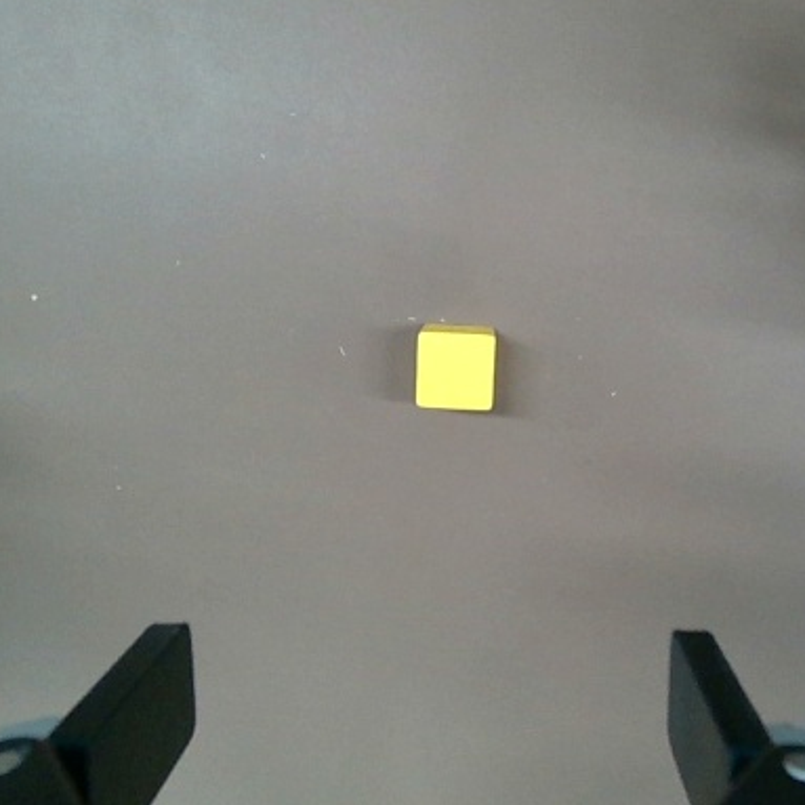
The forward offset of the block seen at (459, 370) from the gripper's fingertips along the gripper's pointing direction is 366 millimetres.
In tool coordinates, the vertical delta from the gripper's pointing axis to the block seen at (459, 370) is 7 millimetres up.
